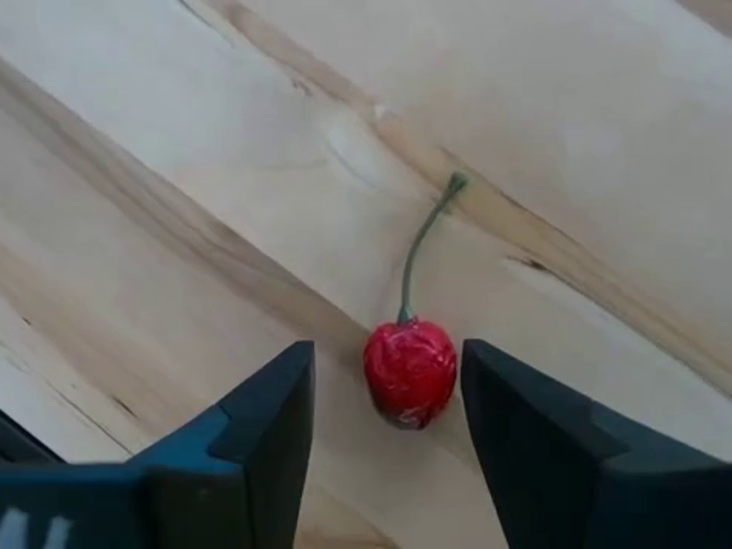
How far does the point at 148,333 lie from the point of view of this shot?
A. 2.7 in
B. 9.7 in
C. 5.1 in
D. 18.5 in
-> C. 5.1 in
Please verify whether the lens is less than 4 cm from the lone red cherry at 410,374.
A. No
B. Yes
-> A. No
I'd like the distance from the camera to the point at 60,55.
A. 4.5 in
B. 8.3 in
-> A. 4.5 in
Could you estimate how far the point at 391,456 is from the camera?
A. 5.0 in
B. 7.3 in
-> A. 5.0 in
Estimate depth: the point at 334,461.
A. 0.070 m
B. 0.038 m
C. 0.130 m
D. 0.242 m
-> C. 0.130 m
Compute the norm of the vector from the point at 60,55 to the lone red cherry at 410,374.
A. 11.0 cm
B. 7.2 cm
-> A. 11.0 cm
